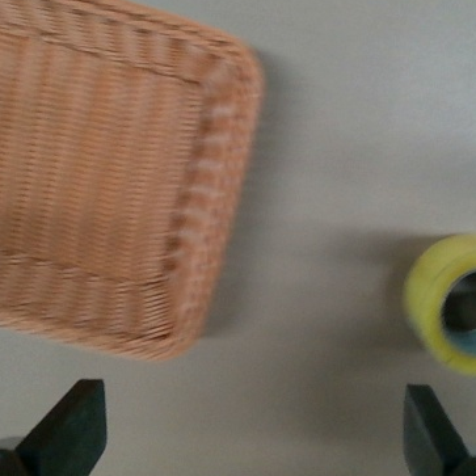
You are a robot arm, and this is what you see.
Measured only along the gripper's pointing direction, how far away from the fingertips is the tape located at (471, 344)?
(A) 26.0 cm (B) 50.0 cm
(A)
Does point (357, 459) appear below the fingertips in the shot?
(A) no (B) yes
(B)
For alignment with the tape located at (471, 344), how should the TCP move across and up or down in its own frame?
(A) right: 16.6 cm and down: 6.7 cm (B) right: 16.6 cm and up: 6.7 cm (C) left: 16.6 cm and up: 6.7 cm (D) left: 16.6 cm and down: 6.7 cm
(A)
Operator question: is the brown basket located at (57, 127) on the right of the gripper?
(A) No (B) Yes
(A)
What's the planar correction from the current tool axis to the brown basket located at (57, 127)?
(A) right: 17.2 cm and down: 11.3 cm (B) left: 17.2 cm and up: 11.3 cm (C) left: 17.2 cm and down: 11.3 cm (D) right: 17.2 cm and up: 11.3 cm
(B)
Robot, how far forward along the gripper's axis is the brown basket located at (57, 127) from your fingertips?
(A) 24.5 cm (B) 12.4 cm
(A)
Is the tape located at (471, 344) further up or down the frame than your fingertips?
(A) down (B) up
(B)
